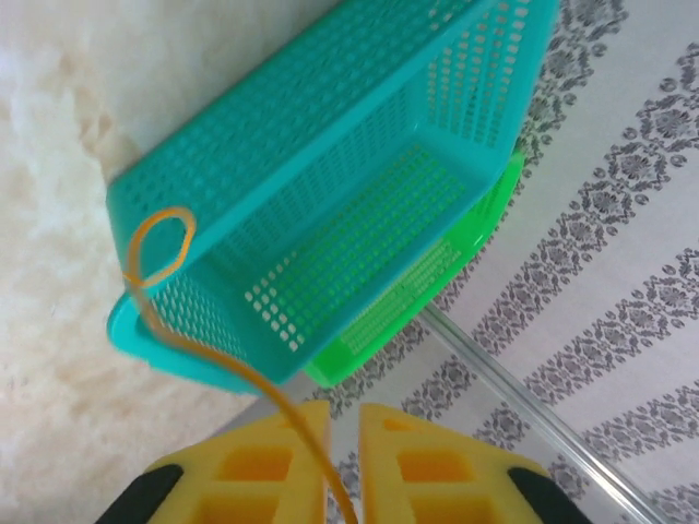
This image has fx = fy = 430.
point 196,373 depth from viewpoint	0.284m.
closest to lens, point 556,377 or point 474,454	Point 474,454.
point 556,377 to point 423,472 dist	0.817m.
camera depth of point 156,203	0.232m.
